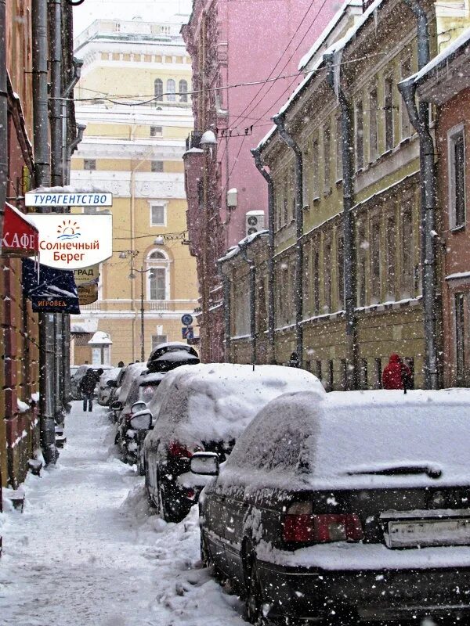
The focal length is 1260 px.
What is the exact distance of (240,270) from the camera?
177ft

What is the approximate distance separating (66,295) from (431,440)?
11606 millimetres

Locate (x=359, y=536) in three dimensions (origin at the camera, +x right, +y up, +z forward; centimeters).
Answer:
(57, -101, 571)

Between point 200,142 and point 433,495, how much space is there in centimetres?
5733

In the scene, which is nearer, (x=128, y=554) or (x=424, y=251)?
(x=128, y=554)

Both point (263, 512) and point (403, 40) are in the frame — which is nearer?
point (263, 512)

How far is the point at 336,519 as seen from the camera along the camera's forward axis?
5.72 m

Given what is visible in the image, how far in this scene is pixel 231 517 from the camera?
7.13 m

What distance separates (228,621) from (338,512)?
4.54 ft

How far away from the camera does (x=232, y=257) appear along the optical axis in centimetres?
5422

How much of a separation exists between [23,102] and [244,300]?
113 feet

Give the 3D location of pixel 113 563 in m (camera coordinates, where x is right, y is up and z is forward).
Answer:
(-0.90, -1.84, 9.28)

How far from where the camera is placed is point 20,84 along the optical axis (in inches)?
708

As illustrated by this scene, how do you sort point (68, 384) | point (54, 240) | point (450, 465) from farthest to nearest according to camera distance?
1. point (68, 384)
2. point (54, 240)
3. point (450, 465)

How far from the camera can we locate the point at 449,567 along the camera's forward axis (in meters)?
5.66

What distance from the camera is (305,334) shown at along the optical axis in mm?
39000

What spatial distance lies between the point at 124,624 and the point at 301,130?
3390 centimetres

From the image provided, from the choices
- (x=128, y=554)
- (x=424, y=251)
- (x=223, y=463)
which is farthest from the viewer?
(x=424, y=251)

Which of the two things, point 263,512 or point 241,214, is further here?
point 241,214

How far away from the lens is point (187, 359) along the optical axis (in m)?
27.3

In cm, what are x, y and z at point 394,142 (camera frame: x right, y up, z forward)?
(365, 392, 2892)

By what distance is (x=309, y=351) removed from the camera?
38312 millimetres

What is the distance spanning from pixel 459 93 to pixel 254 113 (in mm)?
35575
